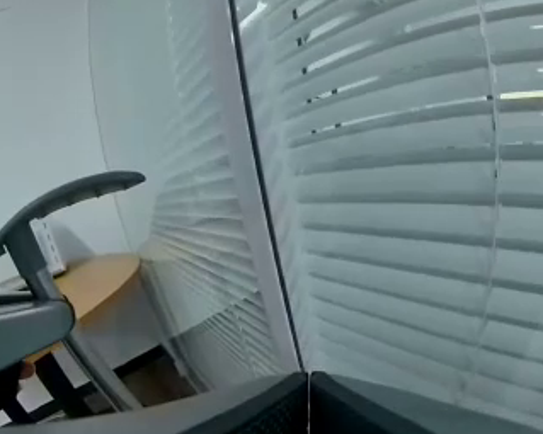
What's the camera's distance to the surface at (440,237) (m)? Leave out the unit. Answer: 0.11
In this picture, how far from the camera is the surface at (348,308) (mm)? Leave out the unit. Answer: 180
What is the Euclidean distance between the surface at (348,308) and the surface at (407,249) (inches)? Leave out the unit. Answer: 3
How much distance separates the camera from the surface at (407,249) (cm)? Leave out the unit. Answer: 13
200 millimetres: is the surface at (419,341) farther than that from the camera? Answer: No
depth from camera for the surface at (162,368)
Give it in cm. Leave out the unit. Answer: 116
